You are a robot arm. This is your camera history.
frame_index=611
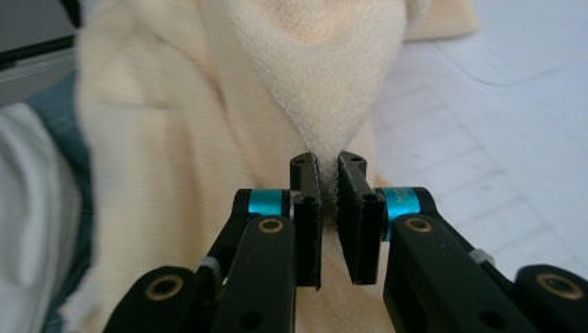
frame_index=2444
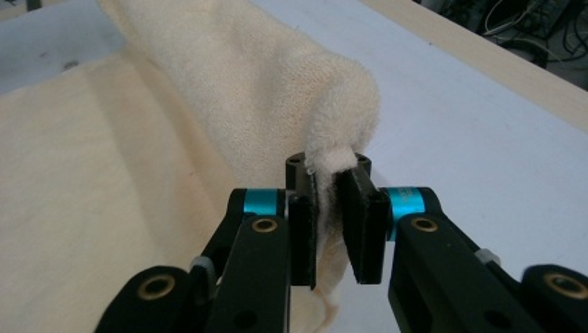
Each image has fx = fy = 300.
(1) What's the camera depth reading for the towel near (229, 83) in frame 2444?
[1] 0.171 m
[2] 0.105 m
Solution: 1
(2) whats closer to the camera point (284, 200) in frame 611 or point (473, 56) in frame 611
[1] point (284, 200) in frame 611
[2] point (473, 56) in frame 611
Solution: 1
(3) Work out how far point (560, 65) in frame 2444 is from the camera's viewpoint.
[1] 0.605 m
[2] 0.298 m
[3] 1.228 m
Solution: 3
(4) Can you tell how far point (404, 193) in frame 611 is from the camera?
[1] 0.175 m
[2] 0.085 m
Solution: 2
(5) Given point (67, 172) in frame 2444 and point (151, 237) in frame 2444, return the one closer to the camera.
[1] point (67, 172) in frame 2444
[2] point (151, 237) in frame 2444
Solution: 2
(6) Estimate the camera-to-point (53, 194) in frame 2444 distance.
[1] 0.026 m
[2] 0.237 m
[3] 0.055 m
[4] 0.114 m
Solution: 2
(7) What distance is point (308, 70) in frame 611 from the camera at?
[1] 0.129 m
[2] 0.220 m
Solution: 1
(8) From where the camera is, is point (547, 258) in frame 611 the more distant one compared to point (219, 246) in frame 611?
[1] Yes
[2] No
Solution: 1
